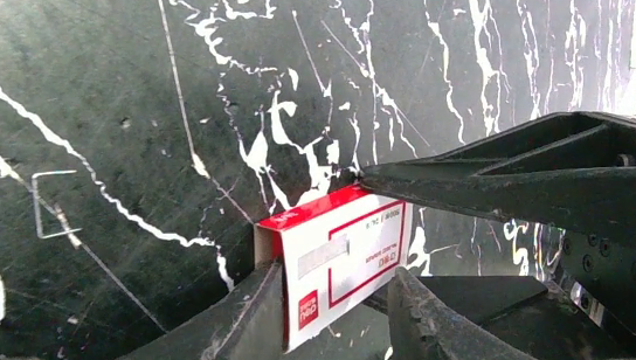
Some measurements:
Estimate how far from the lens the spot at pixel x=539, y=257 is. Around 412 mm.
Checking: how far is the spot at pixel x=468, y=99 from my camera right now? Around 243 mm.
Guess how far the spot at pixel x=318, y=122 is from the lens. Around 157 mm.
